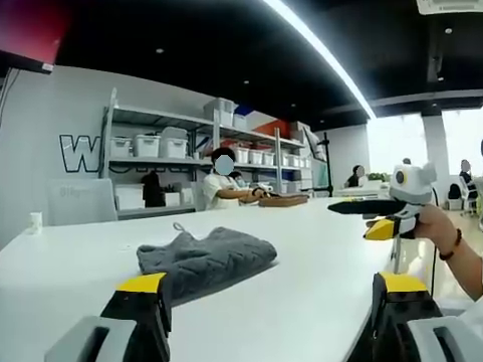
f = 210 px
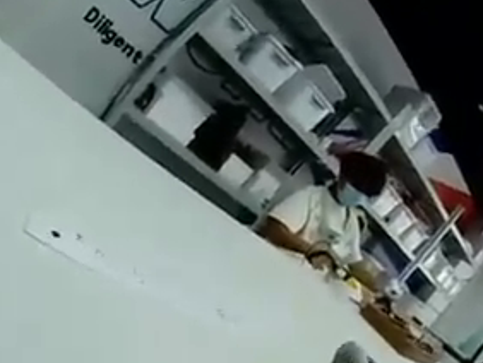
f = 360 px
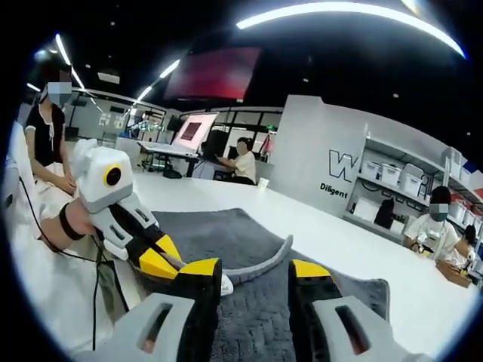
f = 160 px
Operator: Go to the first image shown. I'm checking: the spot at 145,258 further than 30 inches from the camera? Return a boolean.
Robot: False
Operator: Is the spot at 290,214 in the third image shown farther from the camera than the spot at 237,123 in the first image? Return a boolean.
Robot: False
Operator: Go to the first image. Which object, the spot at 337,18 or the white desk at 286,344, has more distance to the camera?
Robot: The spot at 337,18.
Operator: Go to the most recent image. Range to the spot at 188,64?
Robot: 28.1 inches.
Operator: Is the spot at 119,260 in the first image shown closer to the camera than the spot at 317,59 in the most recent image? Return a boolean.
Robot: True
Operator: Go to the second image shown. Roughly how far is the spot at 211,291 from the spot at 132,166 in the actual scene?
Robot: 13.9 inches.
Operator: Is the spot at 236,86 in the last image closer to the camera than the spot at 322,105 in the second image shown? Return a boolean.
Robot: True
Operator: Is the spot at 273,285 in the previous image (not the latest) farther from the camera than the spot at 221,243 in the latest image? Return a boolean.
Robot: True
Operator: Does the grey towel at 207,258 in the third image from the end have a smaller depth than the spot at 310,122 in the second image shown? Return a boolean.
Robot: True
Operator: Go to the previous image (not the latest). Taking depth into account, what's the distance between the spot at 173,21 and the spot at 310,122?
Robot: 47.4 inches.
